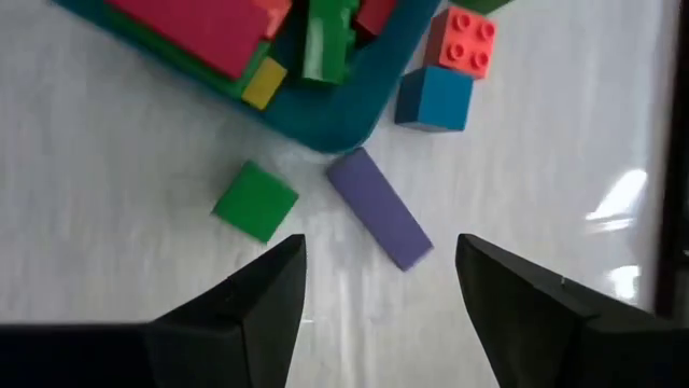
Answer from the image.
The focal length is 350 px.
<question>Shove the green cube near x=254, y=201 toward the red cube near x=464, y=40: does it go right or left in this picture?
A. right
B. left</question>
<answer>A.</answer>
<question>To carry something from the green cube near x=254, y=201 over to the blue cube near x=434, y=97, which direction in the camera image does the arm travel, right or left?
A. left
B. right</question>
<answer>B.</answer>
